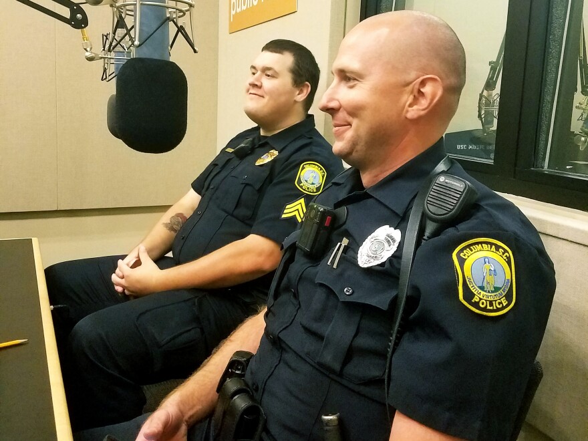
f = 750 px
Give the depth of the black foam windscreen at (150,105) relative to the camera. I need it in centimeters. No need to be exact. About 125 cm
The shirt pocket at (350,320) vs the navy blue police uniform shirt at (257,191): is the first one farther from the camera? (yes/no) No
How far back from the lens is the body-worn camera at (316,229) in centimeters? No need to be exact. About 125 cm
How much distance lies between the body-worn camera at (316,229) and the navy blue police uniform shirt at (257,191), point to point in centimeters? No need to be exact. About 52 cm
How far away from the viewer does the surface at (571,135) sit in centimeters? No need to be exact. About 145 cm
Depth to the surface at (19,355), please. I need it in centimeters. No need to be exact. About 116 cm
Where along the depth axis is the surface at (351,364), counting from the camera in centimeters? No need to be exact. About 115 cm
